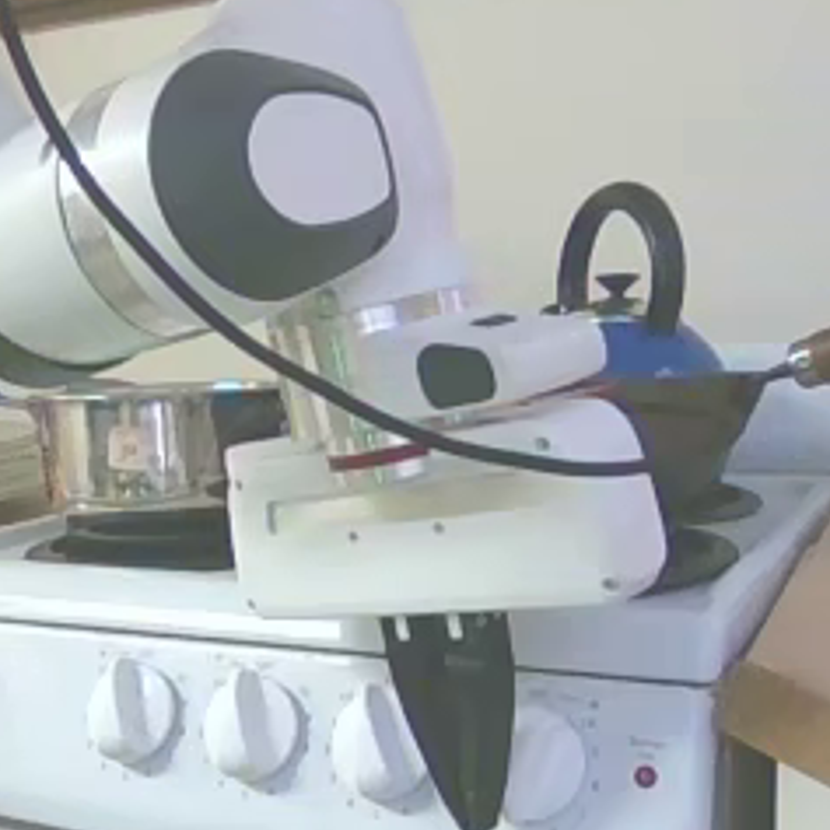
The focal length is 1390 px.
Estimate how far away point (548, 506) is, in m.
0.498
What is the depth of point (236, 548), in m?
0.617
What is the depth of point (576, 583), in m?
0.496
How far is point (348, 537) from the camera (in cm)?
56.9
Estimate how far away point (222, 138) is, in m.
0.434
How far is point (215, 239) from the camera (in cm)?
43.9
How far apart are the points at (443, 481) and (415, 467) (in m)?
0.013
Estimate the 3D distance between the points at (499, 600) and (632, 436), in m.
0.079
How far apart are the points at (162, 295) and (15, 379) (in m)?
0.102
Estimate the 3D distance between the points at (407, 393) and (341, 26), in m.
0.136
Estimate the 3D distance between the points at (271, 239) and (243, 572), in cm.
21.1
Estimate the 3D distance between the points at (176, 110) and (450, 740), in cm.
27.7
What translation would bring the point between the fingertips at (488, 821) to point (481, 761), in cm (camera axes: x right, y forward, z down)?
-0.5, -1.9, -2.9
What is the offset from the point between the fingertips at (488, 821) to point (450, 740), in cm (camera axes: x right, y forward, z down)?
-1.7, -0.8, -3.5
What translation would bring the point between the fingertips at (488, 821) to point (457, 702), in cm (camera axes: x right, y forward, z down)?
-1.5, -1.7, -5.2
